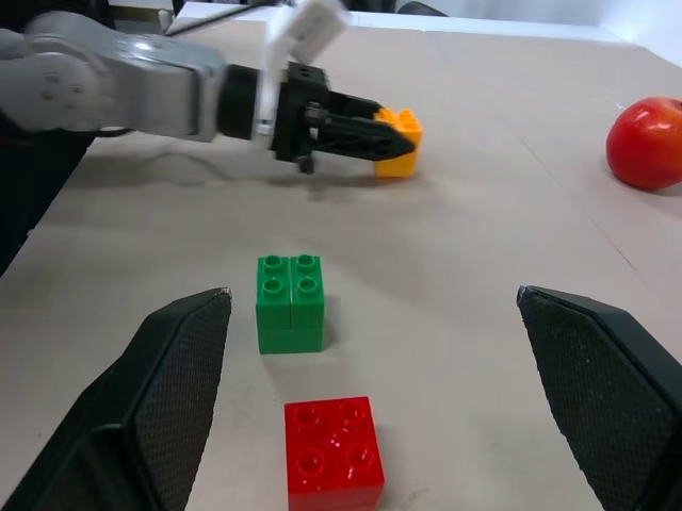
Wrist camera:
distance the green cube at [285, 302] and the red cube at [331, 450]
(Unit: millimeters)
70 mm
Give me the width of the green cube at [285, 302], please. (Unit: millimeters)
32 mm
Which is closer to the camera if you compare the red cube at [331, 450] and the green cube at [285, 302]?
The red cube
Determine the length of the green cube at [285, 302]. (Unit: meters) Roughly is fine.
0.05 m
